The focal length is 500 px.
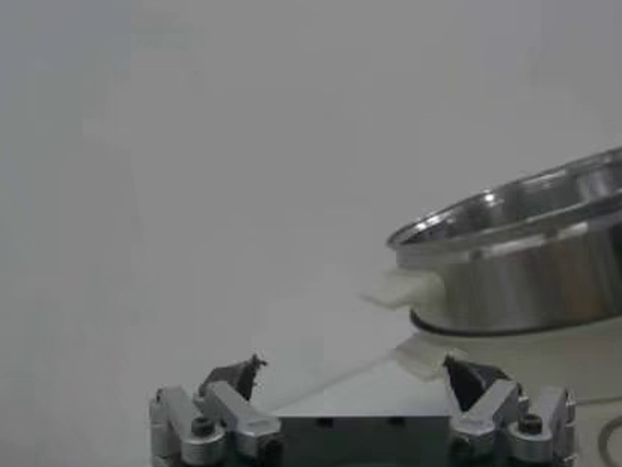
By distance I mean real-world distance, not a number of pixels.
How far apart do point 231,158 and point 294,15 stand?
21.6 cm

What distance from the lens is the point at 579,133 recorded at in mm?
829

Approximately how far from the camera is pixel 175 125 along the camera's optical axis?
0.67 metres

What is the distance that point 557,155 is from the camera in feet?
2.69

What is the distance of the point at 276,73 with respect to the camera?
69.9 cm

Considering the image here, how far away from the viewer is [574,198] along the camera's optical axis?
52.0 cm

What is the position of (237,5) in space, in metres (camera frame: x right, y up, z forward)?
(-0.098, 0.303, 0.672)

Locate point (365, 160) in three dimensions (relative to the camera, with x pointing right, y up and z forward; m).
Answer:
(0.082, 0.109, 0.750)

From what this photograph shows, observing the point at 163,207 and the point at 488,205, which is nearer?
the point at 488,205

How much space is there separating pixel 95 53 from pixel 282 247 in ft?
1.15

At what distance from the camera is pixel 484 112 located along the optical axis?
2.607 feet

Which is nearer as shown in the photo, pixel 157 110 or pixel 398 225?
pixel 157 110

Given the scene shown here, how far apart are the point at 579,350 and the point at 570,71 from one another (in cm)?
67.7

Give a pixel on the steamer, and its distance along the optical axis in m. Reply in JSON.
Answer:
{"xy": [594, 252], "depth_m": 0.294}

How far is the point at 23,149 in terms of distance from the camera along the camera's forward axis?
0.64 meters

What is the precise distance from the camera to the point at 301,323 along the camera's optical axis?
74.9 cm

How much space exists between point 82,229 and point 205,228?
6.32 inches

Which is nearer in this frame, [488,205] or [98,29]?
[488,205]
